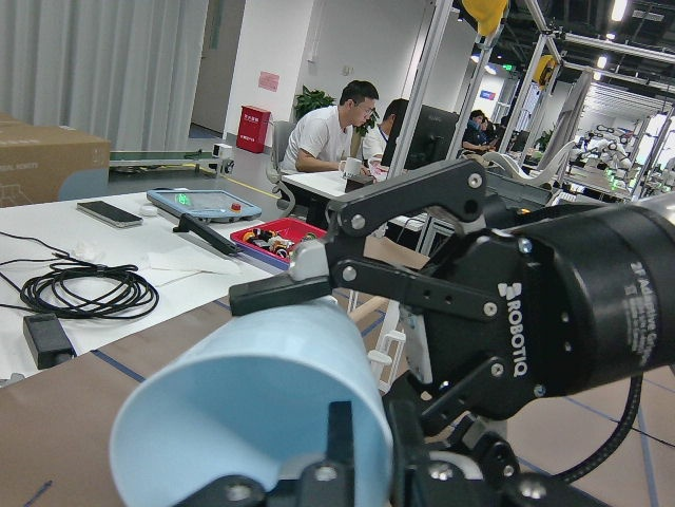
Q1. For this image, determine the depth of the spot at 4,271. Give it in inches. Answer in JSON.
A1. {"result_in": 35.7}

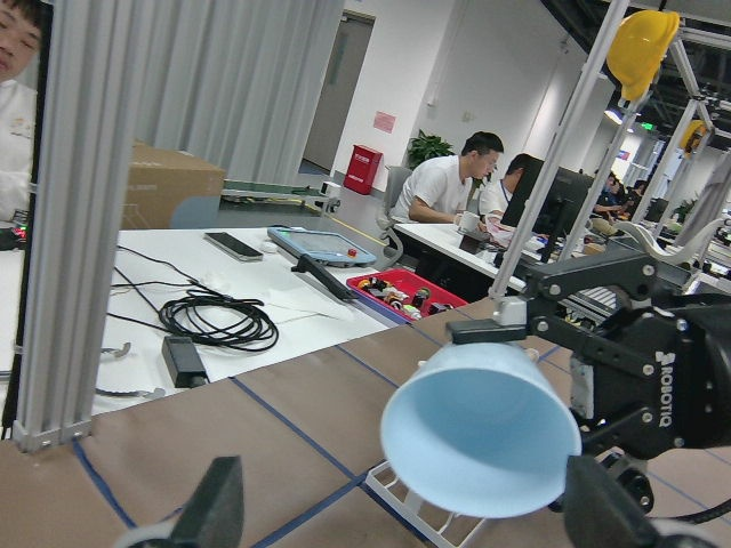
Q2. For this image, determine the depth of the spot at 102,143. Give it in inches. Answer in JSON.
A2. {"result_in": 17.1}

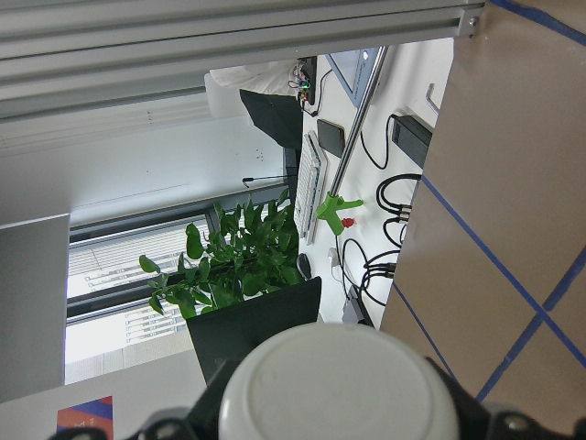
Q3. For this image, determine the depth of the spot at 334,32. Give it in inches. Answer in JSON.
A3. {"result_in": 14.9}

